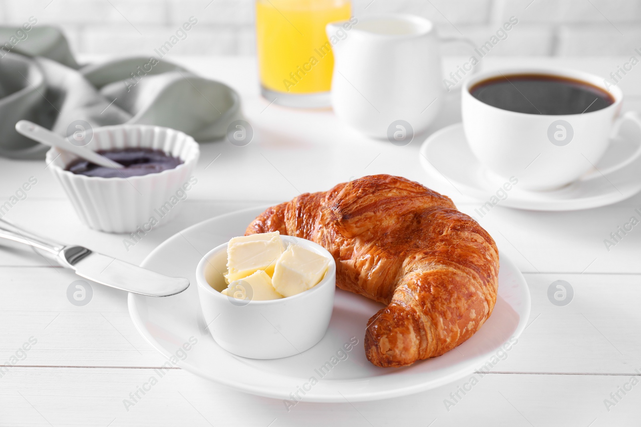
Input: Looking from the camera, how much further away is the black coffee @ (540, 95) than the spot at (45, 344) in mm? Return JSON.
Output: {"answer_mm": 119}
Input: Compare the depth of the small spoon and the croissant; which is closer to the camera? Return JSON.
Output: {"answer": "croissant"}
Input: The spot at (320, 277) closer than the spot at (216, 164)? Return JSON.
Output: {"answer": true}
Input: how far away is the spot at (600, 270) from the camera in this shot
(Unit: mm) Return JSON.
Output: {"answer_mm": 507}
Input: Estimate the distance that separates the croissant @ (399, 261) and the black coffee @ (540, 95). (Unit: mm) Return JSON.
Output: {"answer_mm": 181}
